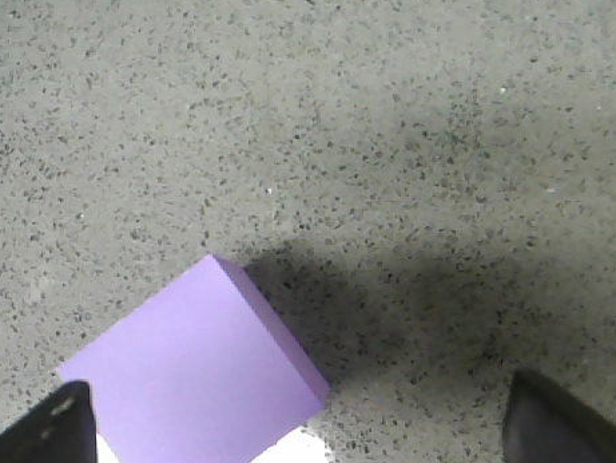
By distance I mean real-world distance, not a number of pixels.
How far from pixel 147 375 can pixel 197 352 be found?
1.7 cm

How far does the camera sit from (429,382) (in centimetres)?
25.3

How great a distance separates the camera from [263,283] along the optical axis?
0.26 m

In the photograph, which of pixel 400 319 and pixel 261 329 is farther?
pixel 400 319

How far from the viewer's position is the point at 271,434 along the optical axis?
19.5 centimetres

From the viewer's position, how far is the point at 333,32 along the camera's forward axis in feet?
0.90

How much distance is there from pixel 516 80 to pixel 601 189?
0.05m

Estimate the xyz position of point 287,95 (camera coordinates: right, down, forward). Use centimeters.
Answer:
(-0.8, -5.6, 27.3)

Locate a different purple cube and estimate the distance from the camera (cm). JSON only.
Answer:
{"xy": [193, 384], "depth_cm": 19.8}

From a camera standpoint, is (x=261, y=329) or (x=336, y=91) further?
(x=336, y=91)

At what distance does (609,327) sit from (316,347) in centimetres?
11.2

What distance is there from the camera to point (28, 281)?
0.883ft

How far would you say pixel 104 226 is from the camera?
270mm

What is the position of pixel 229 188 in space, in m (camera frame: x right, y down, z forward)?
(-0.032, -0.018, 0.269)

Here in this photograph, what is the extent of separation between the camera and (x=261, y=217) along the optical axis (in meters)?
0.27

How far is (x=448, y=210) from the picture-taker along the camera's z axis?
10.30 inches

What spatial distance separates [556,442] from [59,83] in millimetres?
250

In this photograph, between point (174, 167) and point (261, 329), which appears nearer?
point (261, 329)
